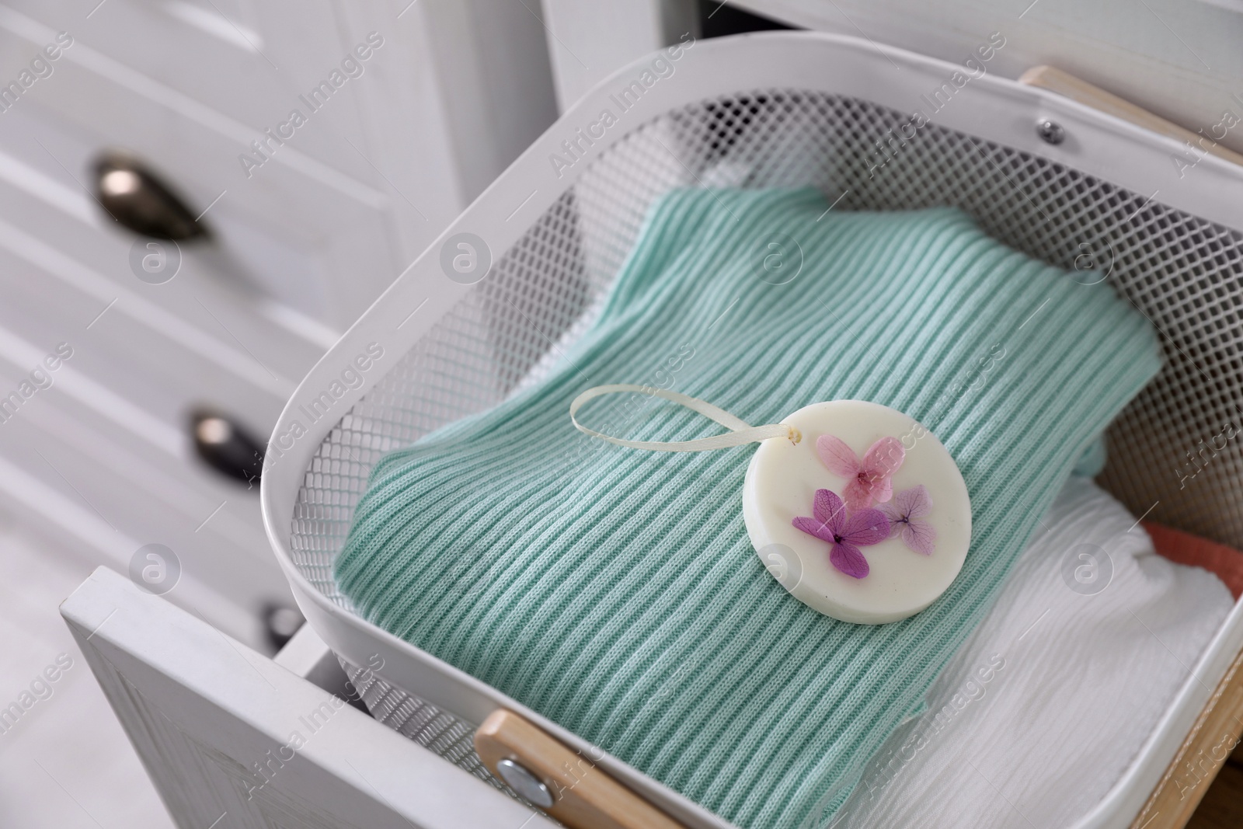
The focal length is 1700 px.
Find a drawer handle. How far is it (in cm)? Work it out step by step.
Position in the image: (142, 199)
Edges: (95, 163), (198, 238)
Span in pixels = sqrt((198 - 95)^2 + (238 - 163)^2) = 127 px
Actual span ≈ 6.9 cm
Distance = focal length * actual span / span in pixels = 1700 * 6.9 / 127 = 92.4 cm
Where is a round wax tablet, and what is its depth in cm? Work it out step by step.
Position in the image: (859, 512)
Edges: (767, 440), (951, 582)
Span in pixels = sqrt((951 - 767)^2 + (582 - 440)^2) = 232 px
Actual span ≈ 6.7 cm
Distance = focal length * actual span / span in pixels = 1700 * 6.7 / 232 = 49.1 cm
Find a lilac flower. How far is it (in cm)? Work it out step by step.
Position in the image: (844, 531)
Edges: (812, 505), (870, 568)
Span in pixels = sqrt((870 - 812)^2 + (568 - 505)^2) = 86 px
Actual span ≈ 2.5 cm
Distance = focal length * actual span / span in pixels = 1700 * 2.5 / 86 = 49.4 cm
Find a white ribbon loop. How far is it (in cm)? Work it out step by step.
Position in the image: (691, 403)
Edges: (569, 405), (801, 437)
Span in pixels = sqrt((801 - 569)^2 + (437 - 405)^2) = 234 px
Actual span ≈ 6.9 cm
Distance = focal length * actual span / span in pixels = 1700 * 6.9 / 234 = 50.1 cm
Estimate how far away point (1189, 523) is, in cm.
59.9
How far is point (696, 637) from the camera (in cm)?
47.4
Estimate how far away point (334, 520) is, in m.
0.527
